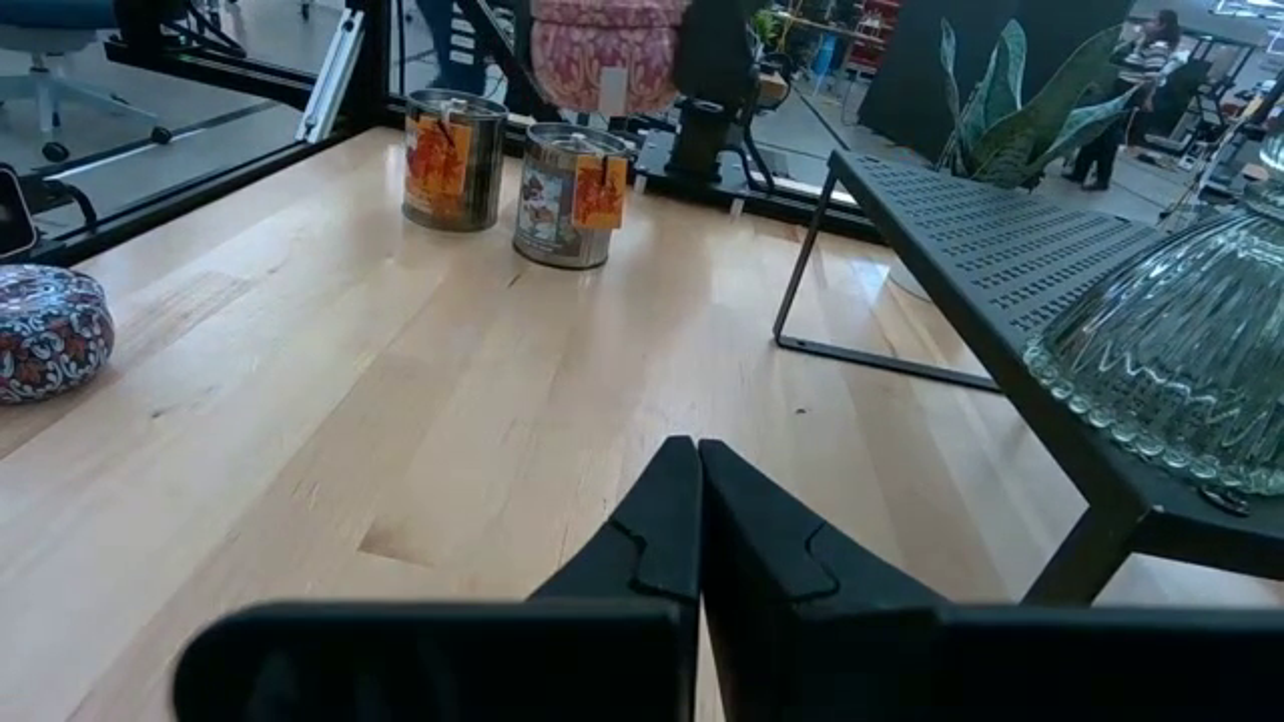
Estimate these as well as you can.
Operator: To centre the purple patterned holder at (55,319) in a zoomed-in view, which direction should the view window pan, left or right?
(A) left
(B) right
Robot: A
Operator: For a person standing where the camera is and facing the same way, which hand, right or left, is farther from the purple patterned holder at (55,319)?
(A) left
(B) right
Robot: B
